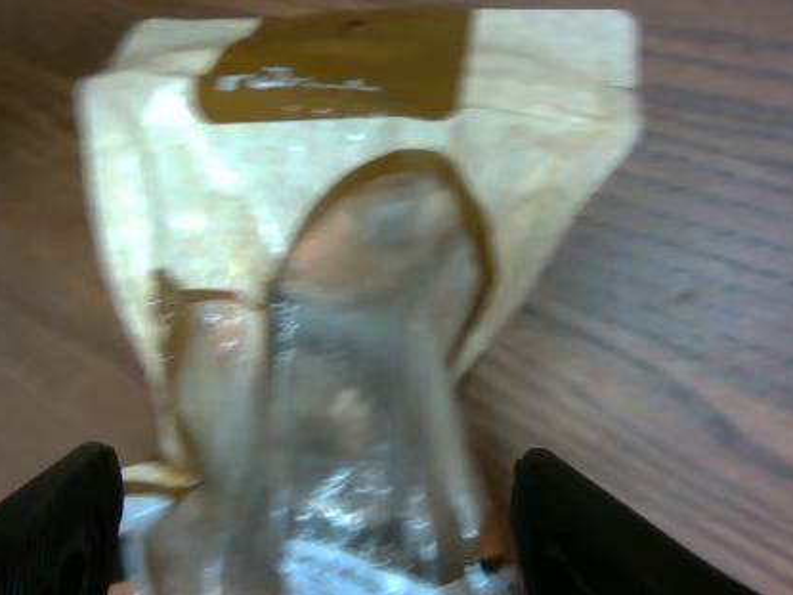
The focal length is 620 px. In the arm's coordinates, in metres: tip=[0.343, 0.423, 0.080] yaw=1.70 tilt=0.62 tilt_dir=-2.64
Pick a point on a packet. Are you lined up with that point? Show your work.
Packet: at (350, 163)
Going straight down, the gripper lands at: (379, 428)
Offset right in the picture ≈ -0.007 m
Offset up in the picture ≈ 0.063 m
Picture right, in the arm's axes = (cos(yaw), sin(yaw)) = (cos(1.70), sin(1.70)) = (-0.129, 0.992)
Picture up, in the arm's axes = (-sin(yaw), cos(yaw)) = (-0.992, -0.129)
Move = offset right × picture right + offset up × picture up = -0.007 × (-0.129, 0.992) + 0.063 × (-0.992, -0.129) = (-0.062, -0.015) m
Goal = tip + move = (0.343, 0.423) + (-0.062, -0.015) = (0.281, 0.408) m
Length of the move = √((-0.062)² + (-0.015)²) = 0.064 m
Lined up (within 0.02 m)? 0.064 ≥ 0.02, so no
